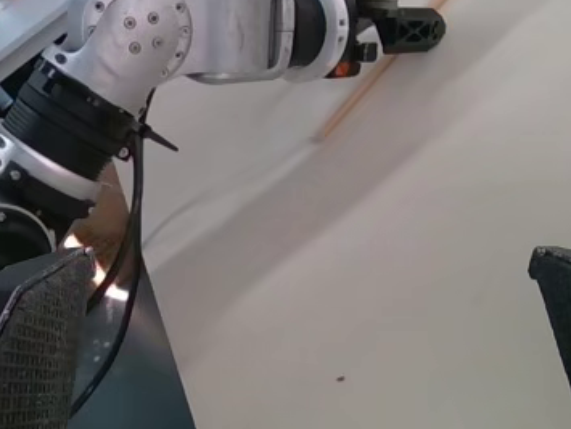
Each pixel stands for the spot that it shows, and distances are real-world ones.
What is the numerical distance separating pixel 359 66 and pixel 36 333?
377mm

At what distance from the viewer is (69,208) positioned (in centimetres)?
32.1

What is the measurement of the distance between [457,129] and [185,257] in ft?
0.591

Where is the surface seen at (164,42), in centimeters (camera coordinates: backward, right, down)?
(-31.5, -6.1, -8.7)

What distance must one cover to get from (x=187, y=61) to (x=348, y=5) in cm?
11.5

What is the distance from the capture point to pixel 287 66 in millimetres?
369

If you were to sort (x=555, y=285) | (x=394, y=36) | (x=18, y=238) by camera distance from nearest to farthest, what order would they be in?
(x=555, y=285) → (x=18, y=238) → (x=394, y=36)

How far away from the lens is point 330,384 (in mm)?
288

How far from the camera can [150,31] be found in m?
0.308

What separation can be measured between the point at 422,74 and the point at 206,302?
0.689ft

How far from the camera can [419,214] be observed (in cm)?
34.1

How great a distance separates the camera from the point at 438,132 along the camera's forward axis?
384 mm

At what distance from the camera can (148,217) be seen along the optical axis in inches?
17.62

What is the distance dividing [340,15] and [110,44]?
14.1 cm

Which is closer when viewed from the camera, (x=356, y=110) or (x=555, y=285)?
(x=555, y=285)

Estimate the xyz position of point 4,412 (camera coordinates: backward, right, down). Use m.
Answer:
(-0.065, -0.030, 0.021)

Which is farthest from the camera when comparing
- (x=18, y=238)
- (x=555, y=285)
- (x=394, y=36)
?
(x=394, y=36)

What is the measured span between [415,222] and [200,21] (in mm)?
153

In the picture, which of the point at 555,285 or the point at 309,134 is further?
the point at 309,134

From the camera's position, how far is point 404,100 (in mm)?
420

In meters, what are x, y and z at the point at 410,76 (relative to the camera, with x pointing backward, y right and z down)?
(-0.437, 0.083, -0.093)

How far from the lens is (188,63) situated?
0.335 metres
